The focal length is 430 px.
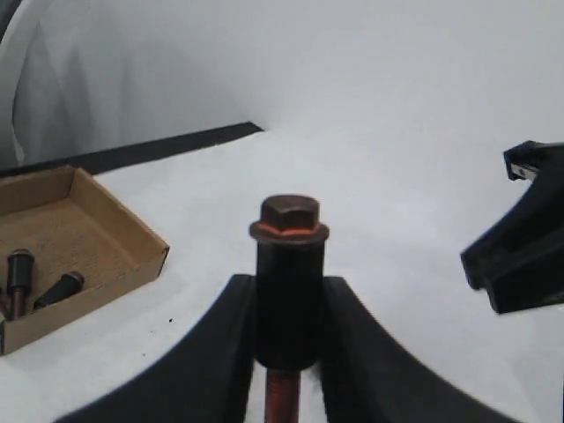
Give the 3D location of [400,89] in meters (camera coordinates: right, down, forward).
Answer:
(0.185, -0.163, 0.688)

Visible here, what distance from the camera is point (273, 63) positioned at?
81.2cm

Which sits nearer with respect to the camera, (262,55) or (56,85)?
(262,55)

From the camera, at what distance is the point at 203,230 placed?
541 millimetres

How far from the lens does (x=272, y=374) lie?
113 mm

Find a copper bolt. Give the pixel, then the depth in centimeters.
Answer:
(290,218), 10.6 centimeters

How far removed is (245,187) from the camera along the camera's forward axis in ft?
2.21

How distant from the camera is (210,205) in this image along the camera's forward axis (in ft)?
1.95

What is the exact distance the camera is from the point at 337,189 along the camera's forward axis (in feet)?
2.58

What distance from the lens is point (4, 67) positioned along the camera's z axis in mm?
458

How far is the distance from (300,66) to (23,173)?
0.47 metres

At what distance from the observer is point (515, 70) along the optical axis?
0.59m

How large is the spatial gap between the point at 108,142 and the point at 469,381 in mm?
1018

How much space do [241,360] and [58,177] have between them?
451 millimetres

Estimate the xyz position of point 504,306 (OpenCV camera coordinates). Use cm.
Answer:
(9.3, 4.8, 18.4)

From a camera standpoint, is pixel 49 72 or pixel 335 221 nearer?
pixel 335 221

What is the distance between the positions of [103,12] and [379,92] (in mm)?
700

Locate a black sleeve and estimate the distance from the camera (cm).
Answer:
(290, 282), 10.6 cm

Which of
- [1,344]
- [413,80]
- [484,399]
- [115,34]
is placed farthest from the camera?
[115,34]
